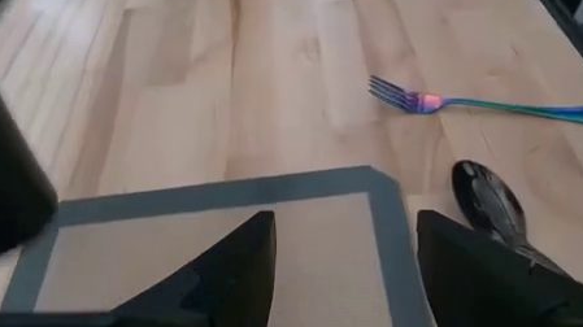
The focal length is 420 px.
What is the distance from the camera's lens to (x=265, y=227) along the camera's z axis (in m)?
0.10

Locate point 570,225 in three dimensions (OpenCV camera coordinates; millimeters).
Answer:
(198, 44, 287)

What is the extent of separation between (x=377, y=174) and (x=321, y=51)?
0.537 feet

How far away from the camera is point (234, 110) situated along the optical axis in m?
0.40

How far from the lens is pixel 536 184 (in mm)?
309

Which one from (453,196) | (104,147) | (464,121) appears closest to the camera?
(453,196)

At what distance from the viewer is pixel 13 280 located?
0.32 m

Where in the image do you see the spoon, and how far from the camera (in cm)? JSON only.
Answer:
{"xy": [492, 204], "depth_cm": 28.2}

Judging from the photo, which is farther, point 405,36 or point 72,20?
point 72,20

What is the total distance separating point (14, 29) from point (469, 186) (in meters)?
0.56

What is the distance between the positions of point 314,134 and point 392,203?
0.307 ft

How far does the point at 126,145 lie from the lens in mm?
388

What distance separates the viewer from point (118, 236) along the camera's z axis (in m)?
0.33

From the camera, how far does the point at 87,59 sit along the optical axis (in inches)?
18.76

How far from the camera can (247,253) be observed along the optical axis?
8.0 centimetres

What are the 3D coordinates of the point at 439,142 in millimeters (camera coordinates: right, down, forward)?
(123, -18, 344)

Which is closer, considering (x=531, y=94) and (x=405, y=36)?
(x=531, y=94)

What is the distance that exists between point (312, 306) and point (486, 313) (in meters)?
0.22
